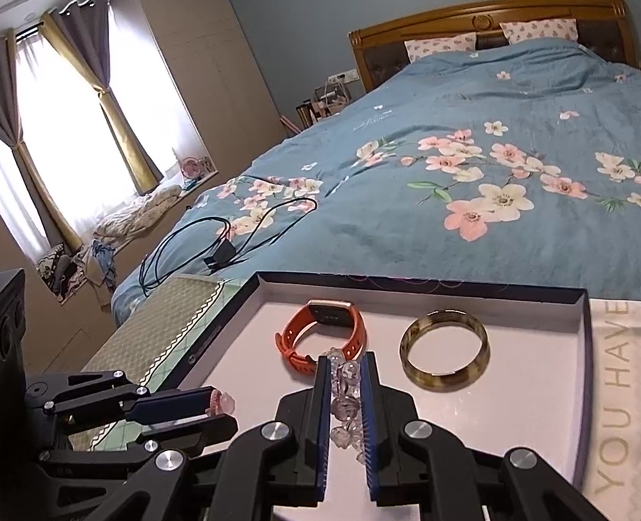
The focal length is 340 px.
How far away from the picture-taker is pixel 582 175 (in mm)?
474

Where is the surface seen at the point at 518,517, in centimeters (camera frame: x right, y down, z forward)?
(3.9, 5.1, 4.5)

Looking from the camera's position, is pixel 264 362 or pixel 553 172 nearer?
pixel 264 362

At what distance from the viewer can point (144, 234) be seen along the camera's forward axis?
1.998 m

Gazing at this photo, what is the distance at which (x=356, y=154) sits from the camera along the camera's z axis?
2.885 feet

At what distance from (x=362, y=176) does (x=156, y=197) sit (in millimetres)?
1923

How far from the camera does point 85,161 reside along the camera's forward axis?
1.968m

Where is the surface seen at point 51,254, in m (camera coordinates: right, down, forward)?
(-1.658, -0.066, 1.618)

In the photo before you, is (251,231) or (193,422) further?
(251,231)

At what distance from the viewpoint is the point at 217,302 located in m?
0.391

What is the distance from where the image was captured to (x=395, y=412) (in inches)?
3.39

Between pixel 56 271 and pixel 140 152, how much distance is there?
1.076m

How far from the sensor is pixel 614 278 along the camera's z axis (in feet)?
0.886

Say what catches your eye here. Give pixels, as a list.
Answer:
- clear crystal bead bracelet (345, 401)

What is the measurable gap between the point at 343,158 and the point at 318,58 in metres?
1.850

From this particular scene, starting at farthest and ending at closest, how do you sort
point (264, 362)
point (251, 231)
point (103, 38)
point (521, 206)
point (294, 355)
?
point (103, 38), point (251, 231), point (521, 206), point (264, 362), point (294, 355)

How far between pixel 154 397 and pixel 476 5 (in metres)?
2.255

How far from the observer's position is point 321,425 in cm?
8.1
